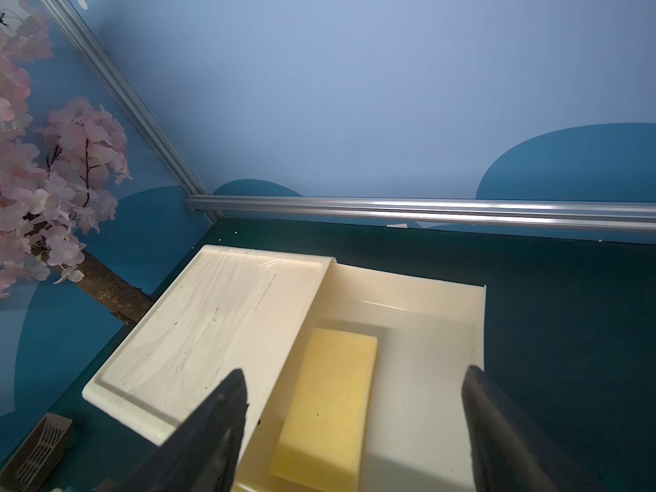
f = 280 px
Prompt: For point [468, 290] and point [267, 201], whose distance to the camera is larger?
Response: Point [267, 201]

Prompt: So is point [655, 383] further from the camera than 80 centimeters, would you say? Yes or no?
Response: No

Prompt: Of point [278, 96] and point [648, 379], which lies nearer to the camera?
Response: Point [648, 379]

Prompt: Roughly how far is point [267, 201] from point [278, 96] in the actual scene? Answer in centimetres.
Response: 26.7 centimeters

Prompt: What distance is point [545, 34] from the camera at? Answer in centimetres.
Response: 30.2 centimeters

